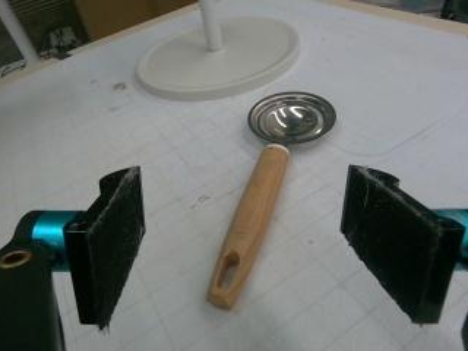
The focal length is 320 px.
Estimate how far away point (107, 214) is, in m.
0.08
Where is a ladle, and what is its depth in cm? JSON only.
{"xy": [291, 119], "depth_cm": 26.7}
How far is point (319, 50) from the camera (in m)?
0.37
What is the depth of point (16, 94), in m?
0.46
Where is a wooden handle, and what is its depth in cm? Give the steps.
Pixel: (255, 209)
Edge pixels: (233, 220), (265, 232)
Span in pixels = √((265 − 233)² + (232 − 220)²) = 34 px
Real span ≈ 2.0 cm
Distance = focal length × real span ÷ span in pixels = 320 × 2.0 ÷ 34 = 18.8 cm
